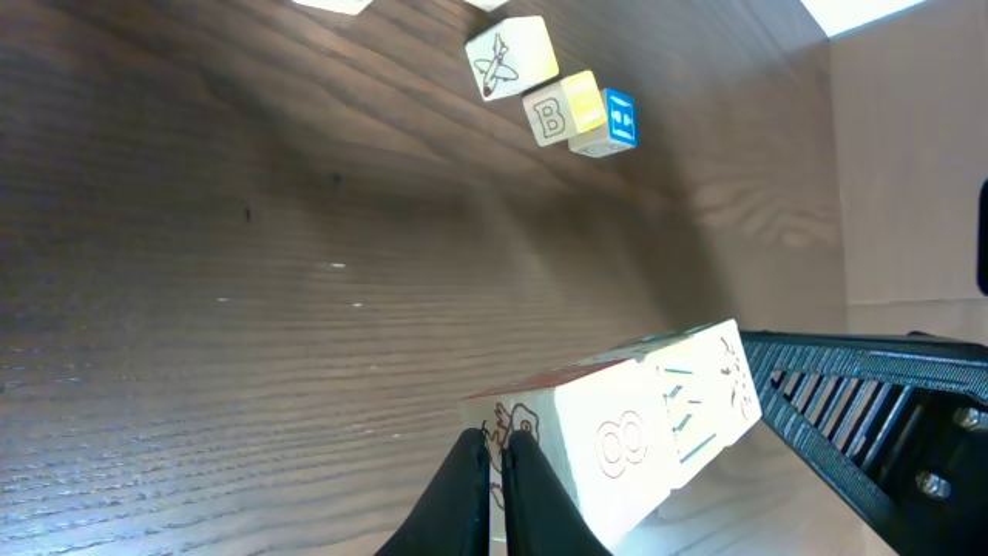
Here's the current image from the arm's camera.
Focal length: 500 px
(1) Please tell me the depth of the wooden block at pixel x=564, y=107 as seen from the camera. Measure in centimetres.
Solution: 26.4 cm
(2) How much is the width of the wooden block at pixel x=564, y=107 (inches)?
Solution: 1.1 in
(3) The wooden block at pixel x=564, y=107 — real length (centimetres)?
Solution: 4.1 cm
